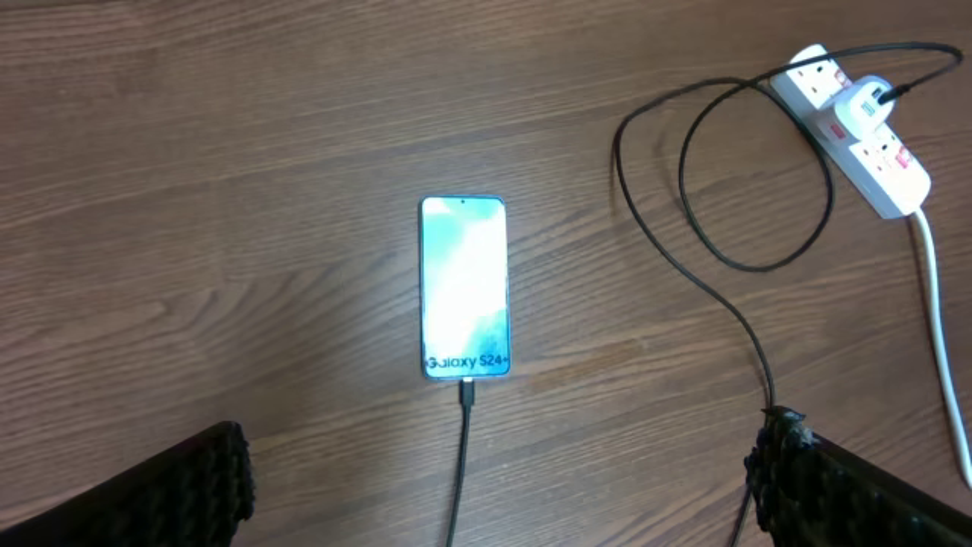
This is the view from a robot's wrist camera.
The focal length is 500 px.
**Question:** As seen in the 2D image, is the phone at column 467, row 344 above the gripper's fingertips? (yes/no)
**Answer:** yes

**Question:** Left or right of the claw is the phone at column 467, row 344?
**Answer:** left

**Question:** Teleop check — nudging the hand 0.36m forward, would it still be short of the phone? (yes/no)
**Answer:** no

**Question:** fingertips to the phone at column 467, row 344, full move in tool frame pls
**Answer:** 0.018m left, 0.168m down, 0.283m forward

